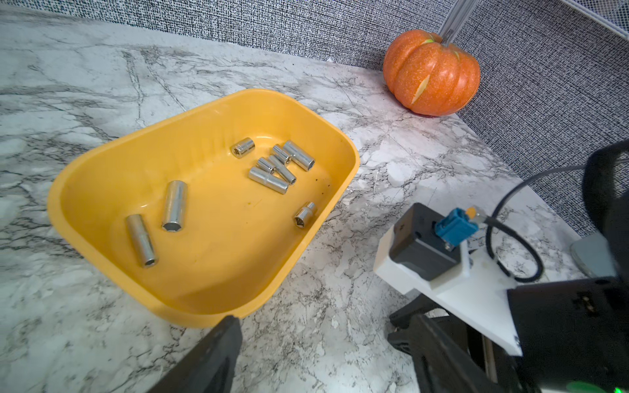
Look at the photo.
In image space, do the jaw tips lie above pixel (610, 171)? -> No.
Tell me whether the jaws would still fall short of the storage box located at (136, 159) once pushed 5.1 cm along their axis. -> Yes
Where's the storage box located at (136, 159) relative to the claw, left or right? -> That's left.
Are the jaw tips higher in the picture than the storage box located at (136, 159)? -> No.
